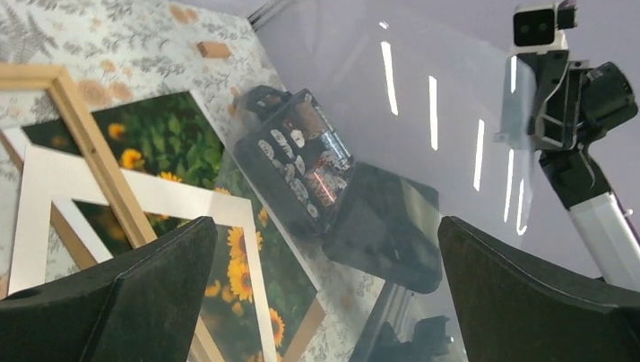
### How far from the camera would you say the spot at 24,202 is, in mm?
356 millimeters, roughly.

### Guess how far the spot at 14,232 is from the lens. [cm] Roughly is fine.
Somewhere near 34 centimeters.

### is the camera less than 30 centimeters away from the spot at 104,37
No.

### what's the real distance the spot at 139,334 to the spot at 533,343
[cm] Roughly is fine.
It comes to 9 centimeters.

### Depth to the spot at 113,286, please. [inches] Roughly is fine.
Roughly 3 inches.

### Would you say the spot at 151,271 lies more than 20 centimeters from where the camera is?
No.

